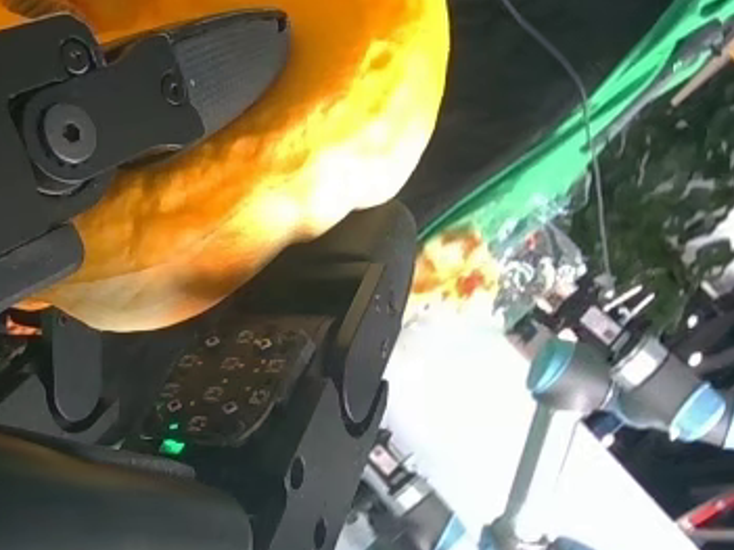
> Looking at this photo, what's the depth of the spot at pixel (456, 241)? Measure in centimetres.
The spot at pixel (456, 241) sits about 92.7 centimetres away.
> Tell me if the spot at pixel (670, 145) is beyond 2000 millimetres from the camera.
Yes
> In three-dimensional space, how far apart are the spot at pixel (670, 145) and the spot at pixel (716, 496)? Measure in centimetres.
Roughly 243.9 centimetres.
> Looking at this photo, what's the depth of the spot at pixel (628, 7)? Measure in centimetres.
96.9 centimetres or so.
